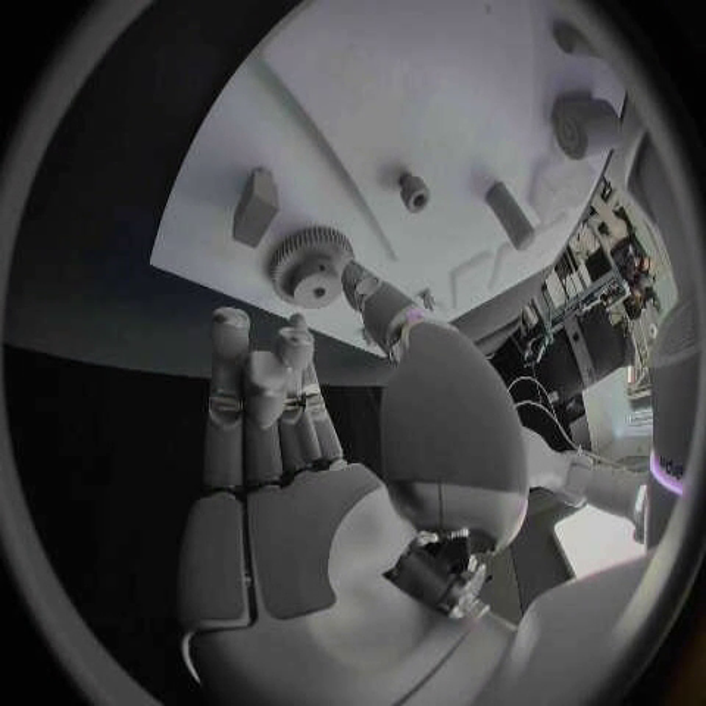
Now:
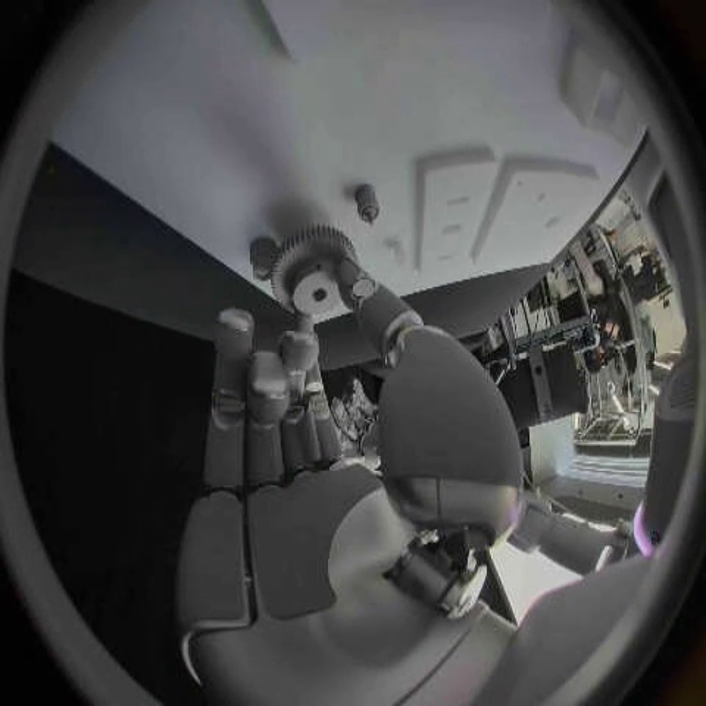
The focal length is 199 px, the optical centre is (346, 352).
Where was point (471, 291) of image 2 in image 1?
[495, 302]
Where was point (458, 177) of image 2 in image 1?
[473, 270]
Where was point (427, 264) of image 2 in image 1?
[461, 304]
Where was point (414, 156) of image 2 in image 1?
[449, 271]
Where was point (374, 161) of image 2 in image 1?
[430, 280]
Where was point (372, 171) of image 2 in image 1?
[429, 283]
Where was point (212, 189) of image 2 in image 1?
[347, 311]
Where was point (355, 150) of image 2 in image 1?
[421, 280]
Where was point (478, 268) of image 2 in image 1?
[496, 292]
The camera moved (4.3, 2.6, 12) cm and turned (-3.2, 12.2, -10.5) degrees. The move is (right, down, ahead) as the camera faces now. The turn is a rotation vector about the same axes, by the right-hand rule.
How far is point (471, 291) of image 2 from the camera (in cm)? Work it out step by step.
Match in image 1: (495, 302)
Lens distortion: too large to triangulate
Estimated depth ≈ 28.4 cm
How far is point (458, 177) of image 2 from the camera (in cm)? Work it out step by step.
Match in image 1: (473, 270)
Lens distortion: too large to triangulate
Estimated depth ≈ 9.6 cm
